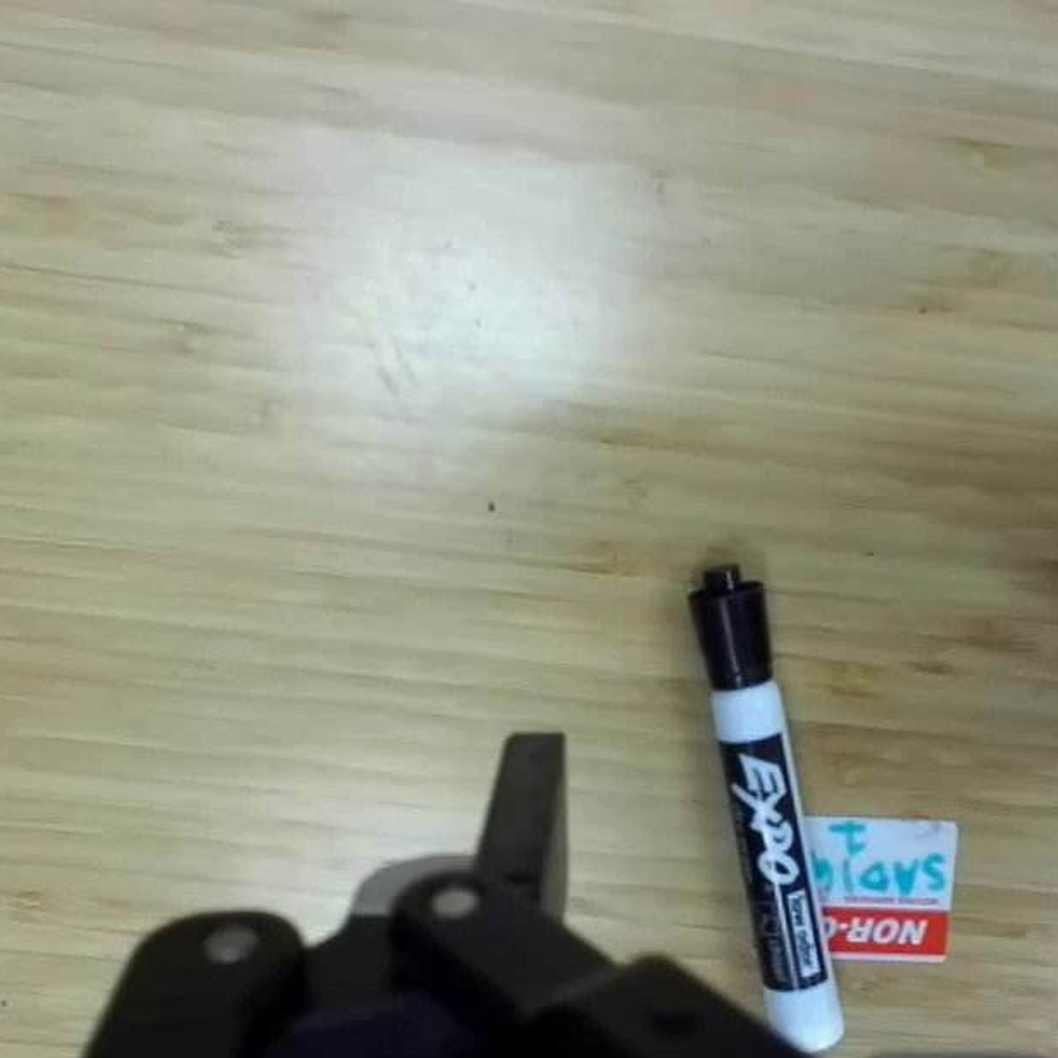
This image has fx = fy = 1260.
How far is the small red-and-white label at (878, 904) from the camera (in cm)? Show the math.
True size ≈ 3.8 cm
Opposite edges: (877, 961), (880, 818)
Size in the image = √((880 − 877)² + (961 − 818)²) = 143 px
Depth = focal length × true size / size in the image = 1260 × 3.8 / 143 = 33.5 cm
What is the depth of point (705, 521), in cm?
30.1
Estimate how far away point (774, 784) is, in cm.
29.6
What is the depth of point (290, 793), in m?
0.31
